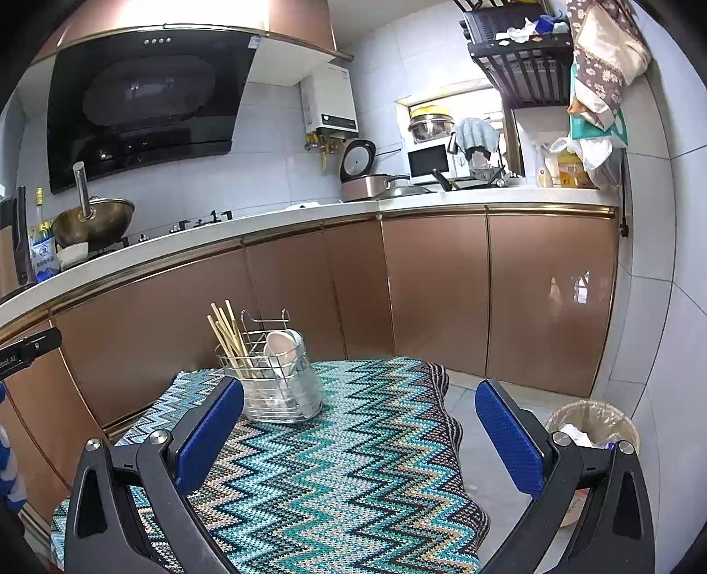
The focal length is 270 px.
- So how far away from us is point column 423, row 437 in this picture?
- 32.9 centimeters.
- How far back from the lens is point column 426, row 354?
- 116.2 centimeters.
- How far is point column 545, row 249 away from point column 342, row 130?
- 132.2 centimeters.
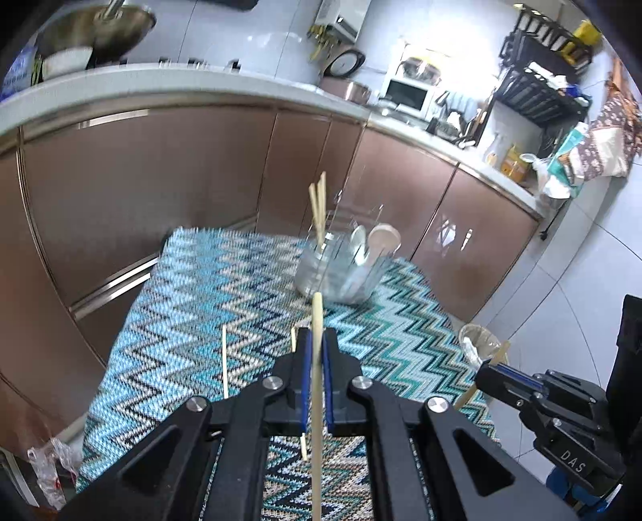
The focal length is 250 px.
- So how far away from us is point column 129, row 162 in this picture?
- 28.8 centimeters.
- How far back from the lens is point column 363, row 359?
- 35.4 centimeters.
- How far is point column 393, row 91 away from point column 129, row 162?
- 156.8 centimeters.
